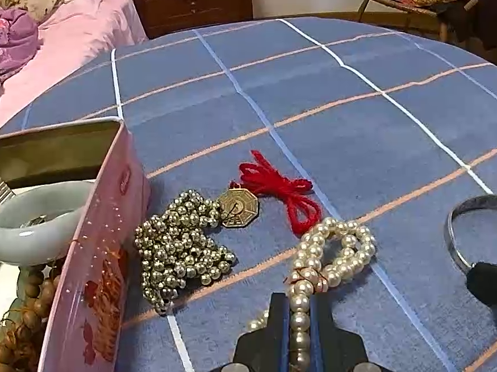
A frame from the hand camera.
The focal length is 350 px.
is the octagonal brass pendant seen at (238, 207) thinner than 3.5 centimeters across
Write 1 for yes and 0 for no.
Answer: 1
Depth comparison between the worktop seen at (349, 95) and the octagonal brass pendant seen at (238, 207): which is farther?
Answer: the worktop
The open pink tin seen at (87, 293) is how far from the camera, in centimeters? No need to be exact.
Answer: 11 centimeters
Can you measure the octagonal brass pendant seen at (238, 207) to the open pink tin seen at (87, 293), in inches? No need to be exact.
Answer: 3 inches
